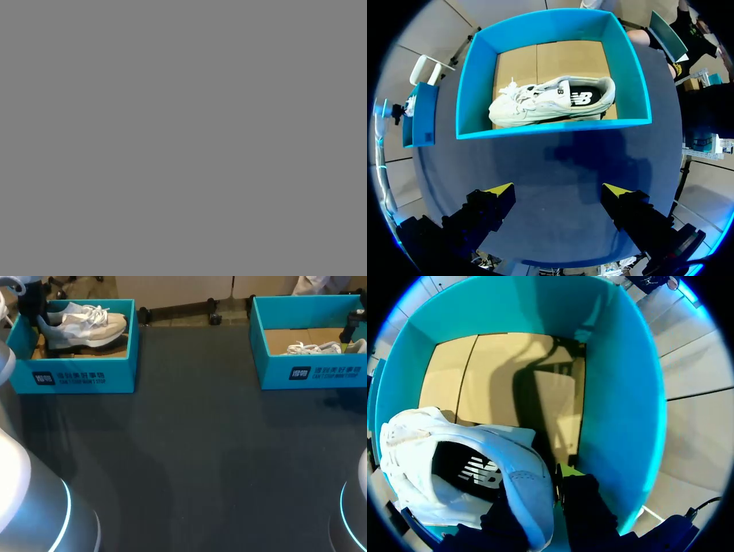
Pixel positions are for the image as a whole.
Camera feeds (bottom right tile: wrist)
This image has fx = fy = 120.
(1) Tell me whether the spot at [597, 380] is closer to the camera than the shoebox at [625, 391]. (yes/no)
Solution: No
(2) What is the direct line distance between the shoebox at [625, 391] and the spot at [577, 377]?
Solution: About 0.111 m, straight-line.
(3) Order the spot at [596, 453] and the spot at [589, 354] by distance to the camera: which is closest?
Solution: That's the spot at [596, 453].
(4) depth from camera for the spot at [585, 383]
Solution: 0.183 m, roughly.
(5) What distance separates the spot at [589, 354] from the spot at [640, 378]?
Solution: Roughly 0.128 m in a straight line.
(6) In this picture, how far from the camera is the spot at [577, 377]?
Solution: The depth is 0.187 m.
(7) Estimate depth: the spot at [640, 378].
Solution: The camera is 0.067 m from the spot at [640, 378].
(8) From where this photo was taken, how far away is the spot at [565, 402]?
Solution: Somewhere near 0.183 m.
